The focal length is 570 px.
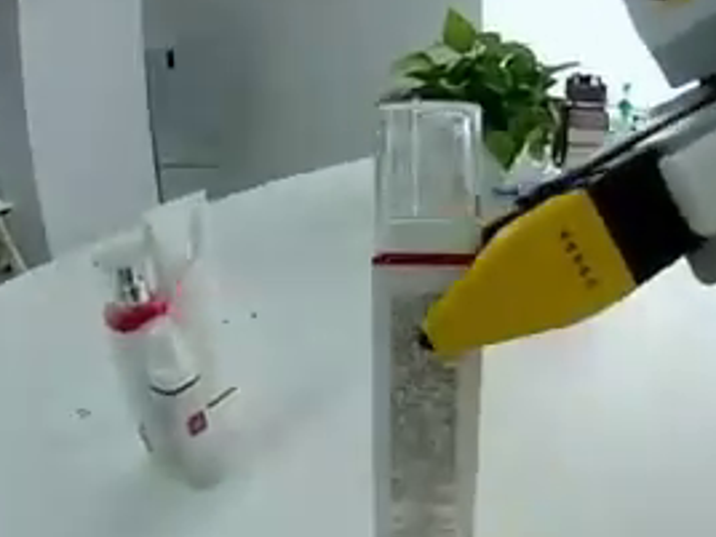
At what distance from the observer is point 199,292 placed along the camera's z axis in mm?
385

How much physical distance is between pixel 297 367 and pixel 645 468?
314mm

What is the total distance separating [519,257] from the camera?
11.8cm

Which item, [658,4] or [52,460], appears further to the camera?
[52,460]

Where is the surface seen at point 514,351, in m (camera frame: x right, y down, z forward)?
(0.149, 0.077, 0.519)

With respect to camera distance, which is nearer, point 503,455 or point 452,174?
point 452,174

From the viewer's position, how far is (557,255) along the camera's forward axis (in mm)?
115

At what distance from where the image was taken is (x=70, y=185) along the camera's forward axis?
8.157 ft

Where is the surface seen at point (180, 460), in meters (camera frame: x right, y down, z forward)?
(-0.124, 0.126, 0.356)

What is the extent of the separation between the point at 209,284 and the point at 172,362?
0.251 ft

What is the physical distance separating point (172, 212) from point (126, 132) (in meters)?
2.649

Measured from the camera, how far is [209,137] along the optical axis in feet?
11.228

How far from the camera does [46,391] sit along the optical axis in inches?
20.15

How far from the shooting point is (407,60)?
1194 millimetres

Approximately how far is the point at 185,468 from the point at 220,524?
0.161 ft

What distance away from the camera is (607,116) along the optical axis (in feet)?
2.819

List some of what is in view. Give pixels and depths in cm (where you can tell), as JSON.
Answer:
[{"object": "tall clear bottle", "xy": [415, 353]}, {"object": "white table", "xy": [687, 506], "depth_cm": 30.2}, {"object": "potted plant", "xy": [476, 76], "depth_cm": 95.8}, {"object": "shorter white bottle", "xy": [174, 402], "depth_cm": 33.9}]

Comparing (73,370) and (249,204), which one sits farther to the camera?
(249,204)
